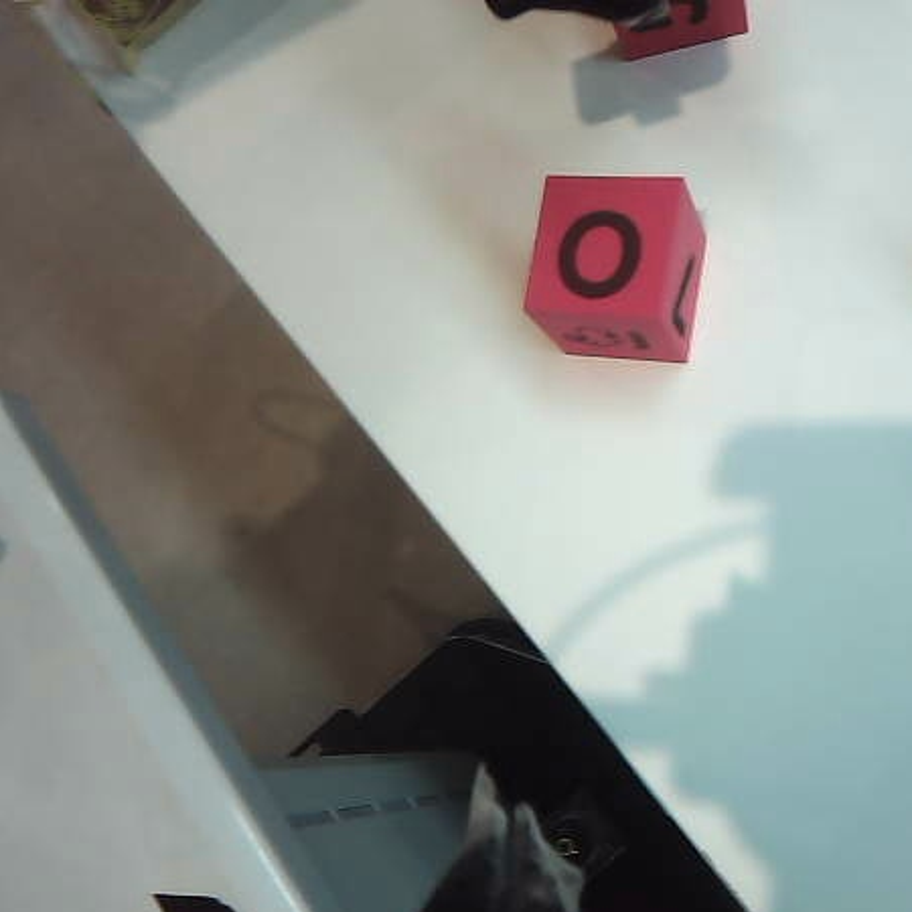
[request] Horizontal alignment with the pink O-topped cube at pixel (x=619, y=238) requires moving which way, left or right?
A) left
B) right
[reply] B)
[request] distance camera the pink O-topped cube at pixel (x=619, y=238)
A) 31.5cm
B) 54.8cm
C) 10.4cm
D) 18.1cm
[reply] A)
